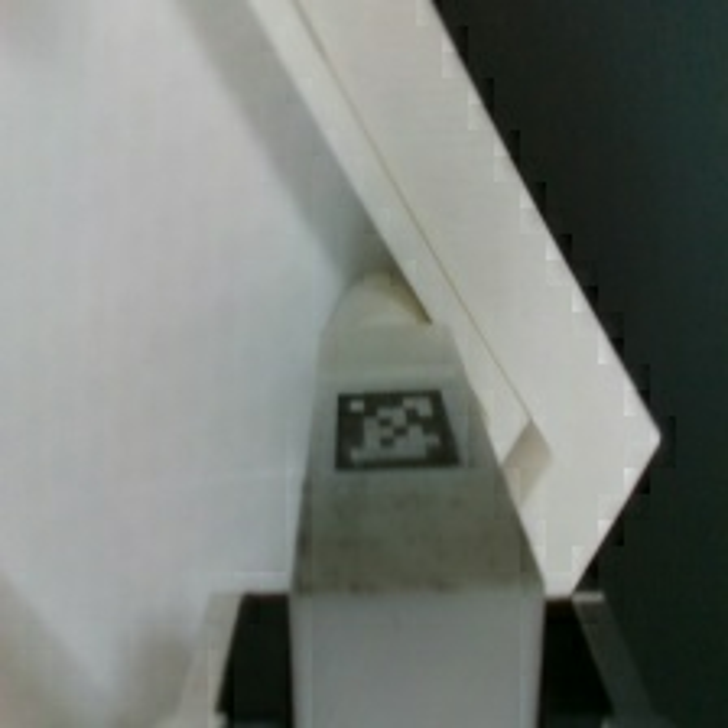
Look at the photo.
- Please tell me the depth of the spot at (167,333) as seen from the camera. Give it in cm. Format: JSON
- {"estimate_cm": 14.4}
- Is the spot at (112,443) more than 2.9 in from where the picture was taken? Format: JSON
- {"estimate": true}
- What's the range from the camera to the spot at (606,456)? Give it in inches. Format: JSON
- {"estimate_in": 5.1}
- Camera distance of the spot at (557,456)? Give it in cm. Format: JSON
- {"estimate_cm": 12.9}
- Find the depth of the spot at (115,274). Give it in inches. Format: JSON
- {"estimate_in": 5.6}
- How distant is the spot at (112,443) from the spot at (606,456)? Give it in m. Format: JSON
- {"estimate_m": 0.135}
